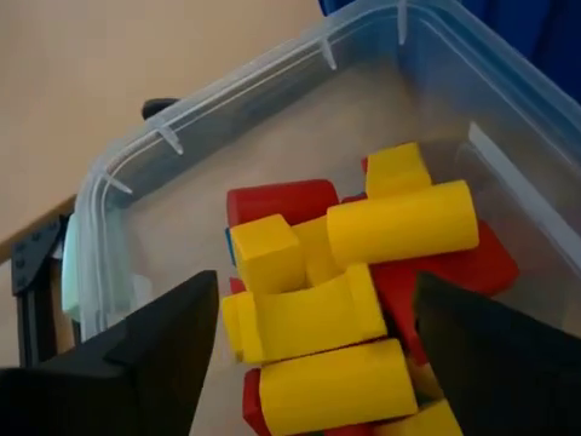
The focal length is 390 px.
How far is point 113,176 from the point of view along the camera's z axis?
0.613 feet

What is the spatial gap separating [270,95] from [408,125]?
0.281ft

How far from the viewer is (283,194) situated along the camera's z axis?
214mm

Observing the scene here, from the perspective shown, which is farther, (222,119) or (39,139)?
(39,139)

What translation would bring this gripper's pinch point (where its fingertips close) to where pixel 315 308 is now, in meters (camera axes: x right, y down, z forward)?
(0.002, 0.019, 0.059)

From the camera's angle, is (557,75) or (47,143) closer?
(557,75)

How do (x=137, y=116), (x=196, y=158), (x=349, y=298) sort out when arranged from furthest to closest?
(x=137, y=116) → (x=196, y=158) → (x=349, y=298)

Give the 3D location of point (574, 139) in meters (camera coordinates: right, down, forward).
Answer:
(0.086, -0.024, 0.120)

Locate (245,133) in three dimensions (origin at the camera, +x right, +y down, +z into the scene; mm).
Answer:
(-24, -44, 203)

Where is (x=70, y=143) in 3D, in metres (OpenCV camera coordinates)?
(-0.259, -0.088, 0.455)

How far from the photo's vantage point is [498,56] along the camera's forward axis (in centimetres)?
14.1

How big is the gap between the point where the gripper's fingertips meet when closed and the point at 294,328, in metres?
0.063

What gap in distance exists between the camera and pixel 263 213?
0.687 ft

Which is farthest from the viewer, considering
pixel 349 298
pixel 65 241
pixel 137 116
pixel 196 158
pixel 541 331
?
pixel 137 116

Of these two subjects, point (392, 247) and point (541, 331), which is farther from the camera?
point (392, 247)

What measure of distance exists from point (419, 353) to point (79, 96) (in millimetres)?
507

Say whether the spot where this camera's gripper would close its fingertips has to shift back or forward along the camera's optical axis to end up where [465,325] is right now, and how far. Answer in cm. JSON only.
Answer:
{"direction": "back", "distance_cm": 2.8}

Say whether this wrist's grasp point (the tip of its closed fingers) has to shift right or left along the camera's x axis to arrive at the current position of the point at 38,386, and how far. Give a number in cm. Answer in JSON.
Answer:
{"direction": "left", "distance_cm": 3.3}

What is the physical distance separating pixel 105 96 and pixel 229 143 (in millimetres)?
350

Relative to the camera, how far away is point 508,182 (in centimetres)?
15.3

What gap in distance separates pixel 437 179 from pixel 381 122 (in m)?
0.045

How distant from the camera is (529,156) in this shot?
0.446 ft

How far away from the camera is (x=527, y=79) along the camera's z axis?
0.132 meters

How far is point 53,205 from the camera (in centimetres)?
41.7

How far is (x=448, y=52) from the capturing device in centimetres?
15.8

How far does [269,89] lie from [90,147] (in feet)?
1.099

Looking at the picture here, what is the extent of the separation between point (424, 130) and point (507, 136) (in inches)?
2.76
